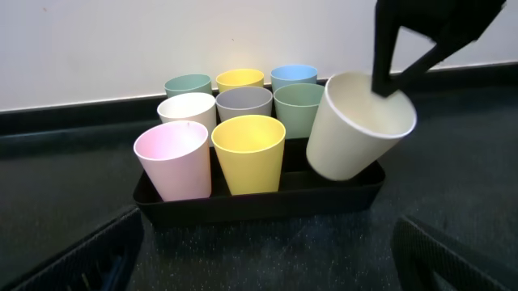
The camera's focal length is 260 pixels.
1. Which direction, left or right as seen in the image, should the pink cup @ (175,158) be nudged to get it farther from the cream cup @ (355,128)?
Left.
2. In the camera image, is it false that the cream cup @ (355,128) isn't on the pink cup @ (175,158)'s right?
Yes.
